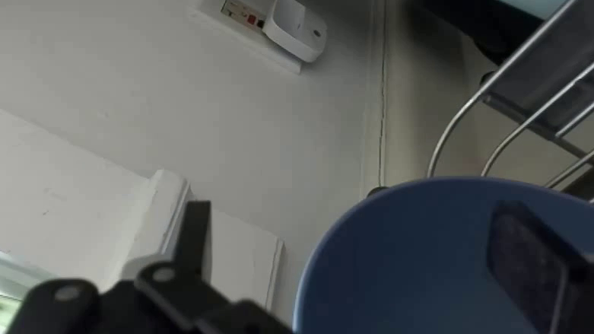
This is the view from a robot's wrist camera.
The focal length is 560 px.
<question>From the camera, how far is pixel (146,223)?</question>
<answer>31.4 centimeters or so.</answer>
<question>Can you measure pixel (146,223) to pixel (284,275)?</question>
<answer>Roughly 10.2 centimeters in a straight line.</answer>
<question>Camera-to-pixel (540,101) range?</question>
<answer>I'd estimate 35.4 centimeters.</answer>
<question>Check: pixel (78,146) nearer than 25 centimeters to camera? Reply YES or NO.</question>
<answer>NO.</answer>
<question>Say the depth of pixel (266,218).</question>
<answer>Estimated at 39.7 centimeters.</answer>
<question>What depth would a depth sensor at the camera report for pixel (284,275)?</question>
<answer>Looks like 36.9 centimeters.</answer>
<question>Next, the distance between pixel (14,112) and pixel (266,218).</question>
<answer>approx 18.2 centimeters</answer>
